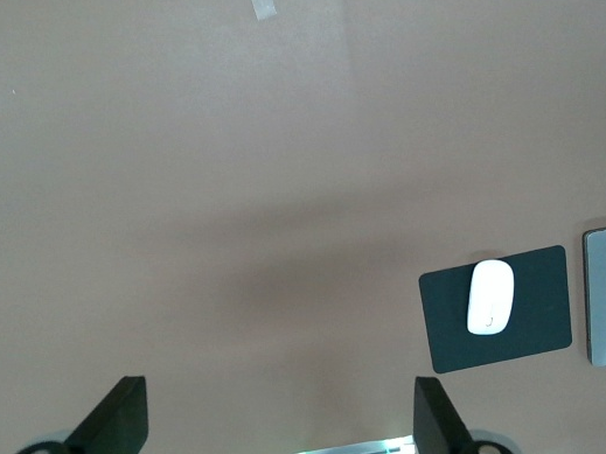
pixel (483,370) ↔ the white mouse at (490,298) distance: 12.8 centimetres.
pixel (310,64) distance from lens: 55.2 centimetres.
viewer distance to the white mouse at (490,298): 61.7 centimetres.
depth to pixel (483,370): 67.0 centimetres.
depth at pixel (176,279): 62.8 centimetres.
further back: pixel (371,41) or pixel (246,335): Pixel (246,335).
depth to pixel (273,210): 60.2 centimetres.
